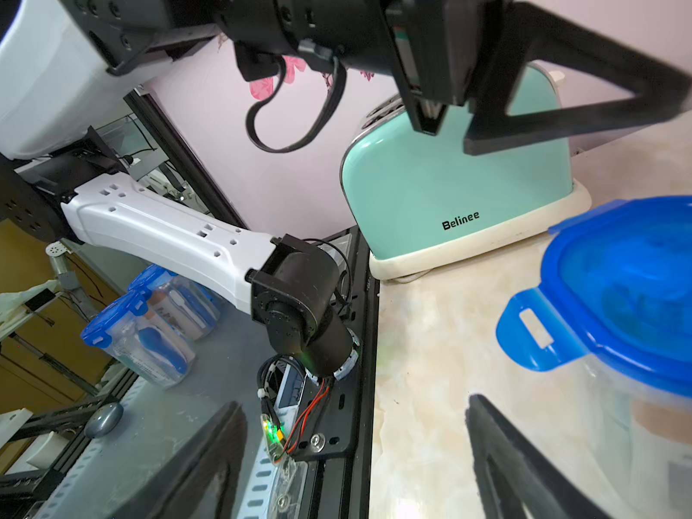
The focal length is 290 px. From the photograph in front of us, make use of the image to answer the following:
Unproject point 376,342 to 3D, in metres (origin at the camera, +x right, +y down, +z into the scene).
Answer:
(0.038, 0.096, 0.363)

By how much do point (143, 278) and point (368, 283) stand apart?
0.397 m

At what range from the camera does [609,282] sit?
11.6cm

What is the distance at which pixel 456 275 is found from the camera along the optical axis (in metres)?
0.371

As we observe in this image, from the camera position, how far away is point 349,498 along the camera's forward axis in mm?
253

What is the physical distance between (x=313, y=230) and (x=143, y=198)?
376 millimetres

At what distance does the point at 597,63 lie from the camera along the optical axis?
119 millimetres

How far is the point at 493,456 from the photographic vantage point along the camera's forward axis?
8.1cm

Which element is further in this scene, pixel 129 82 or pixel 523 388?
pixel 523 388

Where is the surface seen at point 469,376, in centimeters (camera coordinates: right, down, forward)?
(11.5, 10.1, 27.1)

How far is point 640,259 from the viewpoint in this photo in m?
0.115

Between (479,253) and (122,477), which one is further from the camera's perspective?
(122,477)

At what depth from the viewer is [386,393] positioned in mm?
301

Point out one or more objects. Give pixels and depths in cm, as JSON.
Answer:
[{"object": "jar lid", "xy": [669, 288], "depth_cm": 10.4}]

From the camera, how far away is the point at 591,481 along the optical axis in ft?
0.601

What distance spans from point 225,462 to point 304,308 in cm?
17.9

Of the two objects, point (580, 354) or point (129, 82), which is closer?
point (580, 354)

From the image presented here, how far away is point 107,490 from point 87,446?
0.497ft
